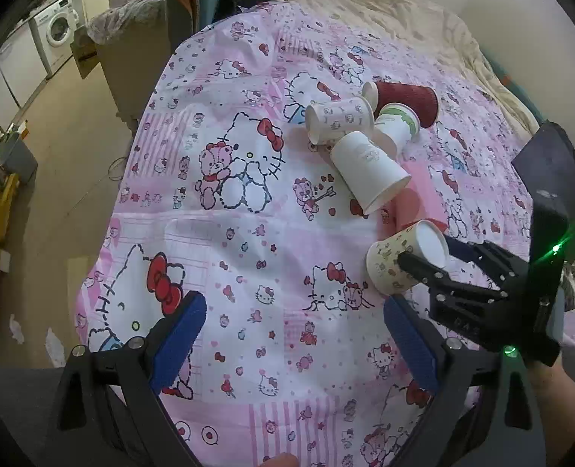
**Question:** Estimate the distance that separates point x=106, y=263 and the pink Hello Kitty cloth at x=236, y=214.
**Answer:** about 15.8 cm

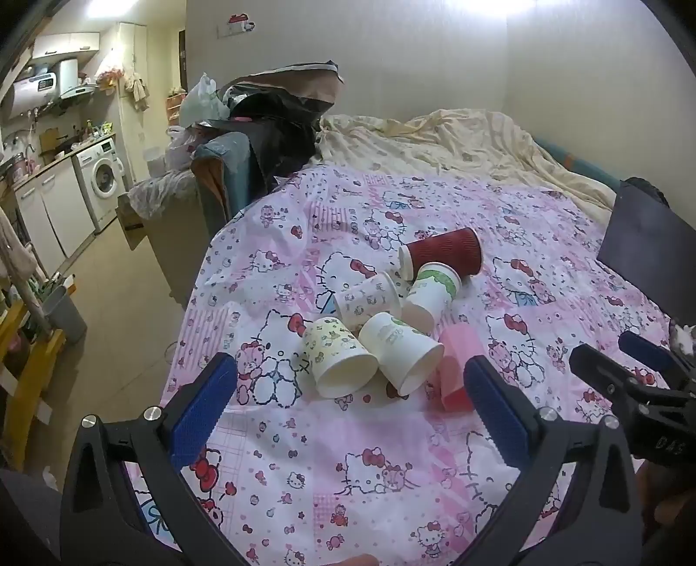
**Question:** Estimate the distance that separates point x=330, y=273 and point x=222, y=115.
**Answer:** about 96.4 cm

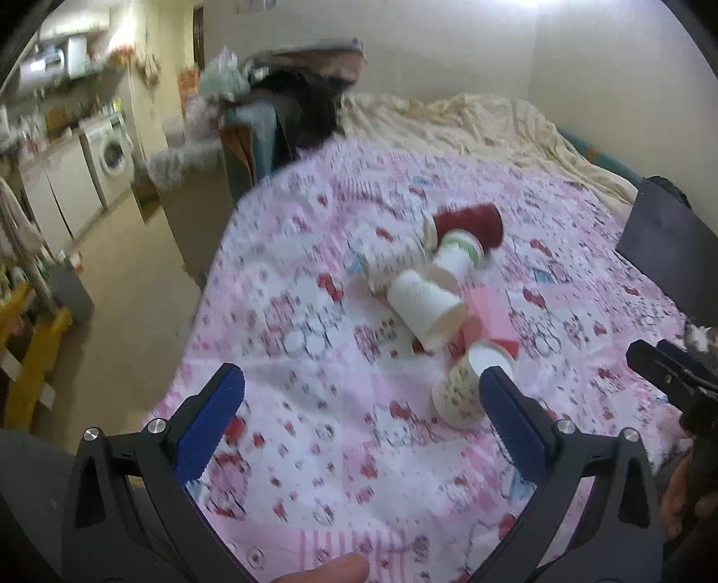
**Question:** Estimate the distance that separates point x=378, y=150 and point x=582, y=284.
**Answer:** about 73.3 cm

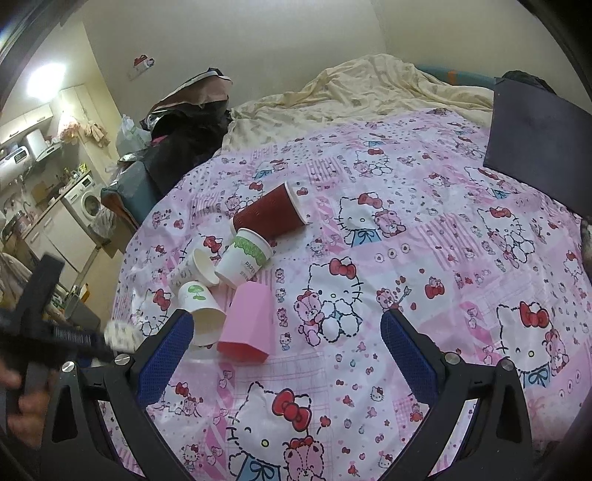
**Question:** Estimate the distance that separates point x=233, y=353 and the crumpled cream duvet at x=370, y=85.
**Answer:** about 148.1 cm

